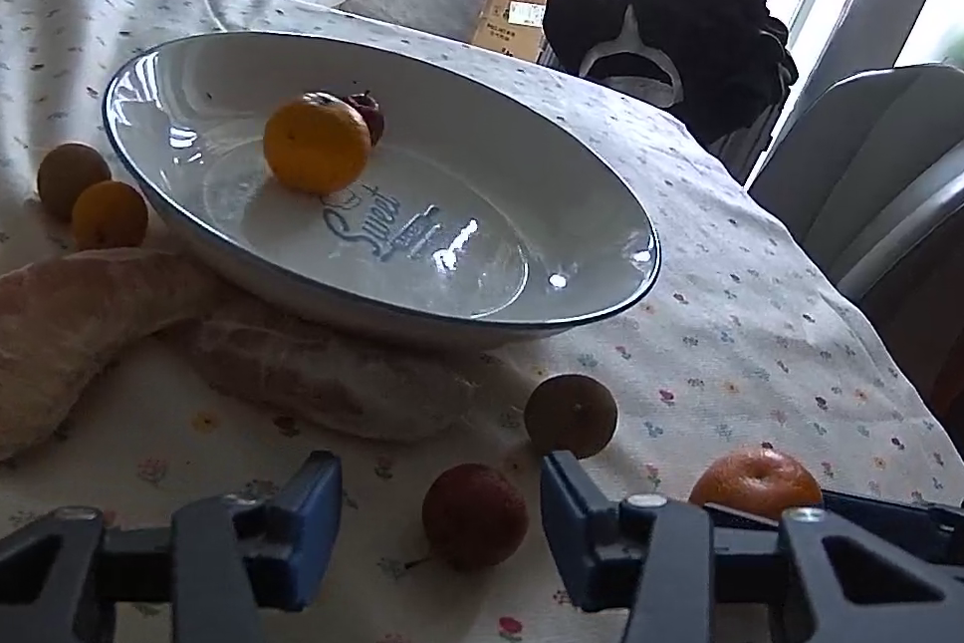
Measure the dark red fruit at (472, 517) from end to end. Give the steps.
Physical size ≈ 2.6 cm
Endpoints: (438, 558), (507, 478)
Size in pixels = √((507 − 438)² + (558 − 478)²) = 106 px
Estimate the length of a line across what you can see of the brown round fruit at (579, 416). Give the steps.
Physical size ≈ 2.9 cm
Endpoints: (523, 416), (617, 416)
Size in pixels = 617 − 523 = 94 px
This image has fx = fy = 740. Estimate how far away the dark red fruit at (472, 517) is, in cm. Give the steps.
Depth = focal length × physical size ÷ size in pixels = 740 × 2.6 ÷ 106 = 18.2 cm
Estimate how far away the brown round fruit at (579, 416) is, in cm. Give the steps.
Depth = focal length × physical size ÷ size in pixels = 740 × 2.9 ÷ 94 = 22.8 cm
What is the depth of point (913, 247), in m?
0.699
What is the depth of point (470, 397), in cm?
21.0
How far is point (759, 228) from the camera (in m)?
0.426
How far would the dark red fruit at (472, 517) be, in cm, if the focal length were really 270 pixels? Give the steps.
Depth = focal length × physical size ÷ size in pixels = 270 × 2.6 ÷ 106 = 6.6 cm
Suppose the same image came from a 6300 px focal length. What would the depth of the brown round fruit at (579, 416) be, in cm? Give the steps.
Depth = focal length × physical size ÷ size in pixels = 6300 × 2.9 ÷ 94 = 194.4 cm
